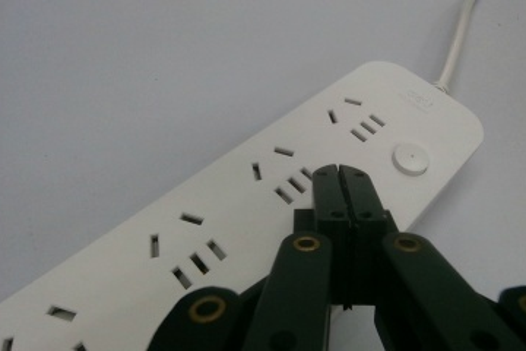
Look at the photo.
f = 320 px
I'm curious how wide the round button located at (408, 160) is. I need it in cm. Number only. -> 1.4
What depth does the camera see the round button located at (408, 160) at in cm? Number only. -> 12.5
